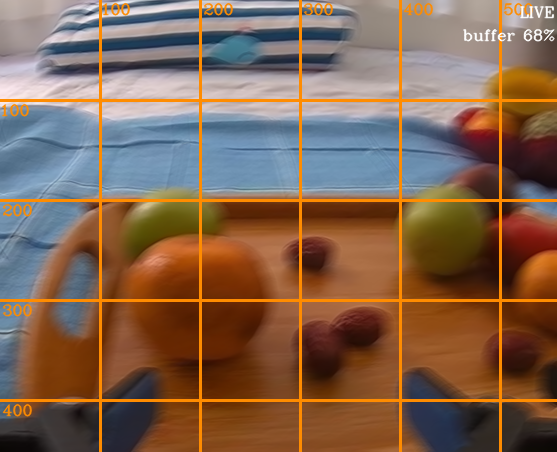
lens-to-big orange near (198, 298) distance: 8.0 inches.
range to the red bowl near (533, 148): 19.9 inches.
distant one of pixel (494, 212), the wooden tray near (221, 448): Pixel (494, 212).
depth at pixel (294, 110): 29.6 inches.
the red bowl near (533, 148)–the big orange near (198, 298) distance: 18.0 inches.
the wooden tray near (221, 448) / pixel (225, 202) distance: 8.4 inches.
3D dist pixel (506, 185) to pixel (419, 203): 3.4 inches.
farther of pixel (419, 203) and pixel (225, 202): Pixel (225, 202).
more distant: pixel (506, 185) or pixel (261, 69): Pixel (261, 69).
